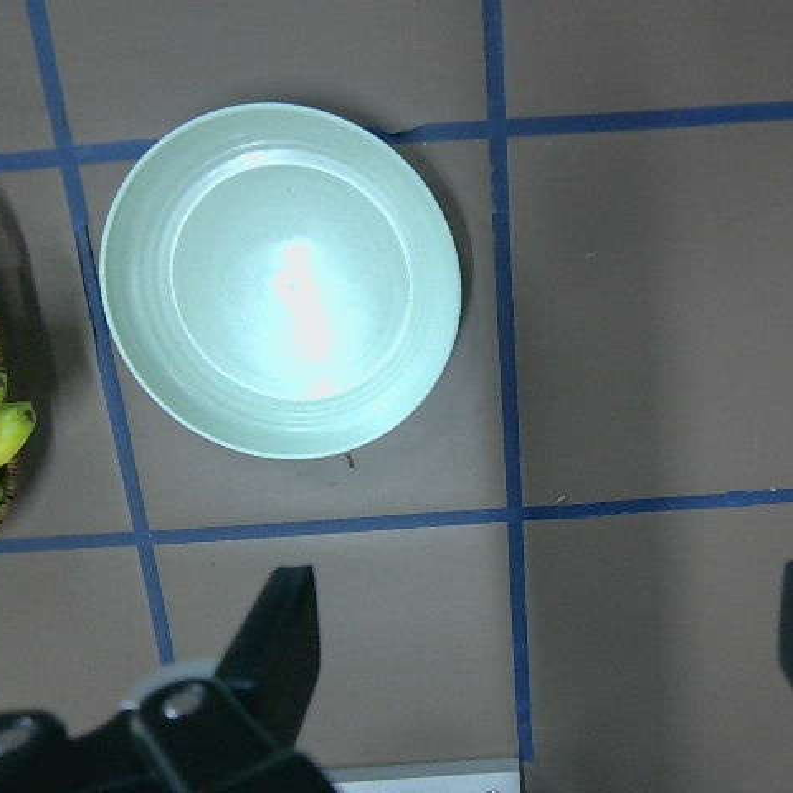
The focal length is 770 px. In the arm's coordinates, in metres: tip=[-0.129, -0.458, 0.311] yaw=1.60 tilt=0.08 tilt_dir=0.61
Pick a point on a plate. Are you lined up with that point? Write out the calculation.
Plate: at (283, 271)
Spot straight below the gripper: (500, 318)
Gap right in the image ≈ -0.123 m
Gap up in the image ≈ 0.032 m
Image right, in the arm's axes = (cos(yaw), sin(yaw)) = (cos(1.60), sin(1.60)) = (-0.029, 1.000)
Image up, in the arm's axes = (-sin(yaw), cos(yaw)) = (-1.000, -0.029)
Move = gap right * image right + gap up * image up = -0.123 * (-0.029, 1.000) + 0.032 * (-1.000, -0.029) = (-0.028, -0.124) m
New position = tip + move = (-0.129, -0.458) + (-0.028, -0.124) = (-0.157, -0.582) m
Distance to move = sqrt((-0.028)^2 + (-0.124)^2) = 0.127 m
Lined up (within 0.02 m)? 0.127 >= 0.02, so no
